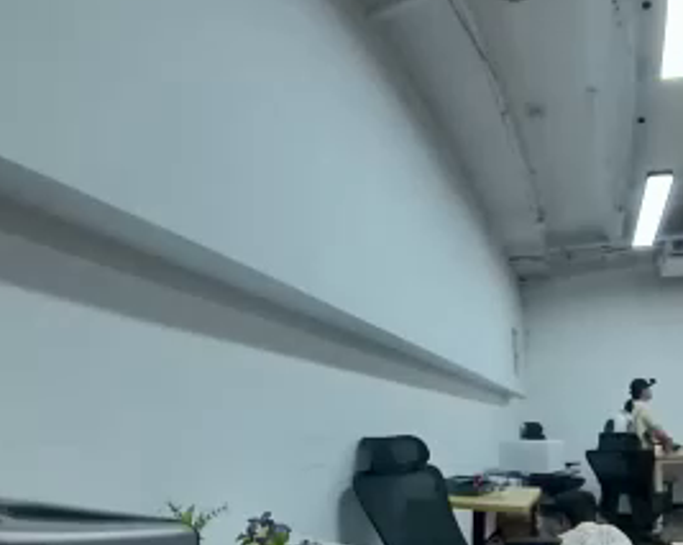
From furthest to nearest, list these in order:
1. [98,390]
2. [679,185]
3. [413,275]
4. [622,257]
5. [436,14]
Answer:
[622,257] → [679,185] → [436,14] → [413,275] → [98,390]

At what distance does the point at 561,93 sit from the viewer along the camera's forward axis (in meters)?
2.44

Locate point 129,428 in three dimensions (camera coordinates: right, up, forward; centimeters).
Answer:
(-48.0, -31.7, 77.9)

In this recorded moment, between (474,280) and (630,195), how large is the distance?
1.99 meters

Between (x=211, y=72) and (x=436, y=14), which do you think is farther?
(x=436, y=14)

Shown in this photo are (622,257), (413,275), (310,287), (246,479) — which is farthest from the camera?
(622,257)

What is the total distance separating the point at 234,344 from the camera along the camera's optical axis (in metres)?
1.08

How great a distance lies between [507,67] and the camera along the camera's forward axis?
7.759ft

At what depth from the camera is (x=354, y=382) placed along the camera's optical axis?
1528mm

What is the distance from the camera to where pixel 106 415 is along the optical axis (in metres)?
0.75

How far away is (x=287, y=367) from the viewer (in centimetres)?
123.6

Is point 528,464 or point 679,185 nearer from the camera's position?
point 528,464

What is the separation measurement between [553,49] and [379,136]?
4.724 ft

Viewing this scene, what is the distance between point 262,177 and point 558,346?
4412mm

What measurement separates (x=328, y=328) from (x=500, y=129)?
7.206ft

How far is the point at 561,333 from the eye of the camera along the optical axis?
168.61 inches

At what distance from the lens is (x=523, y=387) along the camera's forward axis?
4106mm

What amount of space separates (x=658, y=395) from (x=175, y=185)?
4812 millimetres

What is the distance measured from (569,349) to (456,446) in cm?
274.6

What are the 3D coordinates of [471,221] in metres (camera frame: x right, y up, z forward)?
(1.027, 0.438, 3.033)

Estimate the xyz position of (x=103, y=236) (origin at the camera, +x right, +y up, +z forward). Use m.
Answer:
(-0.516, 0.094, 0.823)

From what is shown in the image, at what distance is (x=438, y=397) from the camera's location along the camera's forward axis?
2.22m

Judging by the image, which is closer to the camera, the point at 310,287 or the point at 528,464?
the point at 310,287
